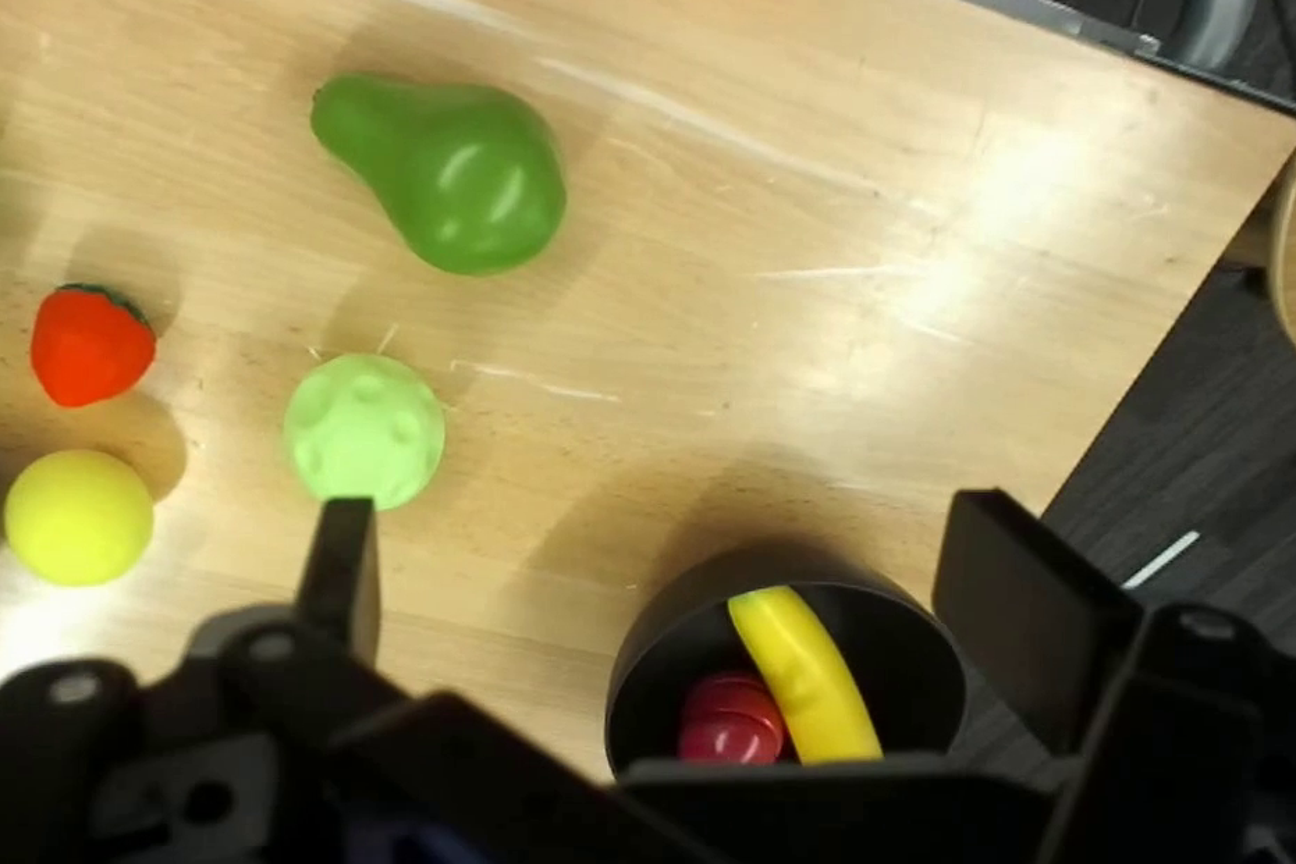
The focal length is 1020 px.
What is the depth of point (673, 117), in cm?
39.2
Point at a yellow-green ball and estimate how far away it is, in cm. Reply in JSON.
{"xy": [77, 498], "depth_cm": 42.3}
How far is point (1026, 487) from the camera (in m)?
0.484
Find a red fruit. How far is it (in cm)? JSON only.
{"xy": [95, 336], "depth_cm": 39.4}
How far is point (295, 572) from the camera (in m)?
0.493
